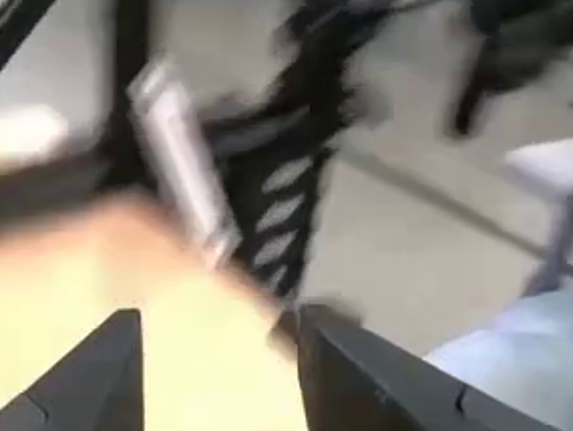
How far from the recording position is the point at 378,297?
1892 mm

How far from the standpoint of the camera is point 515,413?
0.241 ft

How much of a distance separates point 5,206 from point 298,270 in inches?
13.77

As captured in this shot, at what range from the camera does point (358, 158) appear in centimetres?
266.9

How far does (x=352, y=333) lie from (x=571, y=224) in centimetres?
77.7

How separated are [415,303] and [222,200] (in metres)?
1.377

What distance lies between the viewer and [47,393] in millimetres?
70

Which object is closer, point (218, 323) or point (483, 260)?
point (218, 323)

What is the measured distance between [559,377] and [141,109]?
0.474m

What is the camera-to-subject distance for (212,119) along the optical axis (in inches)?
25.40

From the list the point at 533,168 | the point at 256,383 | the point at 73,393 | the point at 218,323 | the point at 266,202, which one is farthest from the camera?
the point at 533,168

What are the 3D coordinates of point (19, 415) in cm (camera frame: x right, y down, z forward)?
(-2.8, 2.1, 6.5)

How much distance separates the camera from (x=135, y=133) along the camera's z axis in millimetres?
497

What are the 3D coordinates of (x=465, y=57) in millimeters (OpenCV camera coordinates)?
(133, -122, 536)

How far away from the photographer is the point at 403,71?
12.048 ft

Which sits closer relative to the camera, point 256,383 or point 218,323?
point 256,383

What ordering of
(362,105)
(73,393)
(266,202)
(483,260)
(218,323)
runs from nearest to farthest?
(73,393)
(218,323)
(266,202)
(362,105)
(483,260)

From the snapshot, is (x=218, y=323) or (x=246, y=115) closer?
(x=218, y=323)

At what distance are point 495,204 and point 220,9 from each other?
1.810 m

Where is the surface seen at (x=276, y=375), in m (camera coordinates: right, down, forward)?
(-0.007, 0.093, 0.383)

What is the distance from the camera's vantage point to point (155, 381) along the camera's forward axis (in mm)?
363

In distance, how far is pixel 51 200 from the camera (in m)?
0.480

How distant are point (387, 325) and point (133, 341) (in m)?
1.744
